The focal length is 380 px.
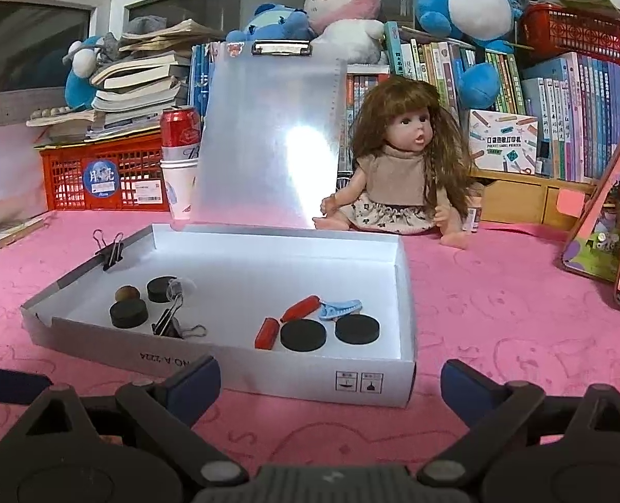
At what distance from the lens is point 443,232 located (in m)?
0.485

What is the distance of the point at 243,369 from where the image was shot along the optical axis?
0.698 ft

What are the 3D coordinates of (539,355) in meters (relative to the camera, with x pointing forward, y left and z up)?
(0.247, -0.175, -0.078)

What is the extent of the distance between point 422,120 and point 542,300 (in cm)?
28.5

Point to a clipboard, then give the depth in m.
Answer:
[269,137], 0.579 m

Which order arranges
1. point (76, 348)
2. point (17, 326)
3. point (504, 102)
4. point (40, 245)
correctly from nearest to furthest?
point (76, 348), point (17, 326), point (40, 245), point (504, 102)

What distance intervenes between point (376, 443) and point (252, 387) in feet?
0.261

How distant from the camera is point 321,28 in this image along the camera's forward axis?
25.31 inches

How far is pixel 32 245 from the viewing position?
49.5cm

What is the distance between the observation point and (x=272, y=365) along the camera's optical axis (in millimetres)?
208

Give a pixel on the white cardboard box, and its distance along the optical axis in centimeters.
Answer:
(317, 378), 20.6 centimeters

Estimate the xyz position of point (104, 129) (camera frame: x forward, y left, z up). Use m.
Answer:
(0.628, 0.391, 0.233)

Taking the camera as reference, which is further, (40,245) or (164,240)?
(40,245)

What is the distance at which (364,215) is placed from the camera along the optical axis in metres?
0.555

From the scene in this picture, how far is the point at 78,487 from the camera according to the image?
0.146 ft

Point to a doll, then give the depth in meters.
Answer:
(402,173), 0.512 meters

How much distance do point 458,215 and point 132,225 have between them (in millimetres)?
499

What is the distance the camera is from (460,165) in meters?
0.500

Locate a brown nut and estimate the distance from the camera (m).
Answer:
(126, 293), 0.311 m

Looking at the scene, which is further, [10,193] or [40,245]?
[10,193]
